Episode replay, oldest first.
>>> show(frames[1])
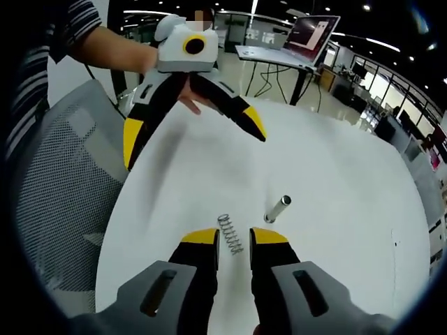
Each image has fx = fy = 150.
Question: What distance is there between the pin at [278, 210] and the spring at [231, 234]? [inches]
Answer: 2.6 in

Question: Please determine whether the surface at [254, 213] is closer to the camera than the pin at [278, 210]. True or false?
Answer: False

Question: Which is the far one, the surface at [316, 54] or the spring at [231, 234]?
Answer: The surface at [316, 54]

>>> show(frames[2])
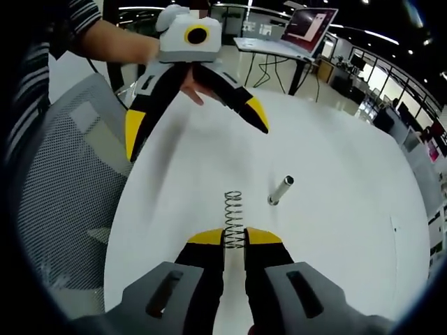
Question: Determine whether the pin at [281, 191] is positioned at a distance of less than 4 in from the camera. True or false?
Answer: False

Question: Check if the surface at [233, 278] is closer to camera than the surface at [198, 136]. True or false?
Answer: True

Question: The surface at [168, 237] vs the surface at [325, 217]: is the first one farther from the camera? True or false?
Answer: False

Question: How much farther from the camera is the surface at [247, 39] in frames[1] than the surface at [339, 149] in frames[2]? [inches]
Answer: 132.8 in

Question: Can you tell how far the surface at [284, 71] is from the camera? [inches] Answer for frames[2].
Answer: 118.7 in

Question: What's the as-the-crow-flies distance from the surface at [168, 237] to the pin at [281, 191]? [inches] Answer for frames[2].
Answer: 6.0 in

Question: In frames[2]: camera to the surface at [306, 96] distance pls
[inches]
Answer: 96.7 in

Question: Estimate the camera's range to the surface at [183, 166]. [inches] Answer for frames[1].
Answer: 9.1 in

